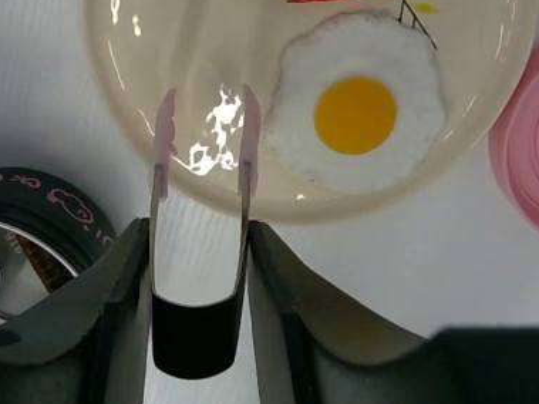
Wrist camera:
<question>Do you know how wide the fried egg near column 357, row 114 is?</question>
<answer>Approx. 84 mm.</answer>
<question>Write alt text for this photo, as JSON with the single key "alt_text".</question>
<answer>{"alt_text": "Wrist-camera view of a two-fingered gripper reaching toward a cream plate with a fried egg on a white surface."}</answer>
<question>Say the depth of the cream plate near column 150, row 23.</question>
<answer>Approx. 269 mm.</answer>
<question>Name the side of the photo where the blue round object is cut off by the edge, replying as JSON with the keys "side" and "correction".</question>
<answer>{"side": "right", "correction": "The round object cut off by the right edge is pink, not blue."}</answer>
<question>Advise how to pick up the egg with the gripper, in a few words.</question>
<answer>Grip it gently by the white.</answer>
